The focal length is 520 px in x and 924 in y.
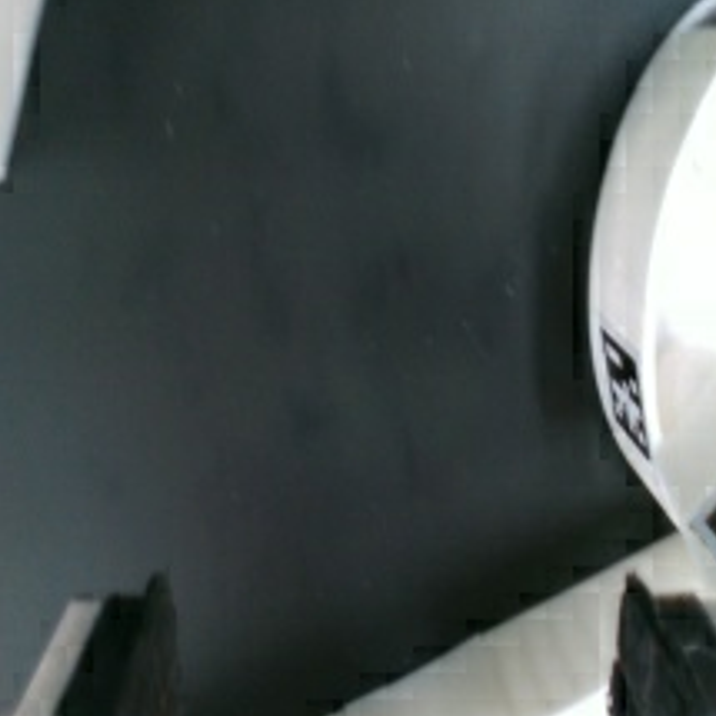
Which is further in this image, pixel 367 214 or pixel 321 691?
pixel 321 691

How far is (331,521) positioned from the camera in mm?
177

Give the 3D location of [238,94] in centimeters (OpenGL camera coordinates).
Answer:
(-3.4, 4.2, -15.0)

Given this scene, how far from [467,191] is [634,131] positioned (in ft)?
0.156

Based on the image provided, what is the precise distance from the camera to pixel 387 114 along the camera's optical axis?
0.509 feet

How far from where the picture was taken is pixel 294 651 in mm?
184

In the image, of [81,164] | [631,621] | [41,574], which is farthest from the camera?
[41,574]

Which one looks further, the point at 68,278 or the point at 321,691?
the point at 321,691

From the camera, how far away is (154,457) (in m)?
0.167

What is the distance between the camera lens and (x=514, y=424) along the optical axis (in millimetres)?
176

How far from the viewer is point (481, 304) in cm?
16.8

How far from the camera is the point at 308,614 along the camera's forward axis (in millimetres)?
182

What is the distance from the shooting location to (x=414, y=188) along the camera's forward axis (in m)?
0.160

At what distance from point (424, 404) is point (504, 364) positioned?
1.07 inches

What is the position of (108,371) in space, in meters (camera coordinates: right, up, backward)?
(-0.076, -0.002, -0.161)

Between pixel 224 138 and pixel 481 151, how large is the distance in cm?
7.6
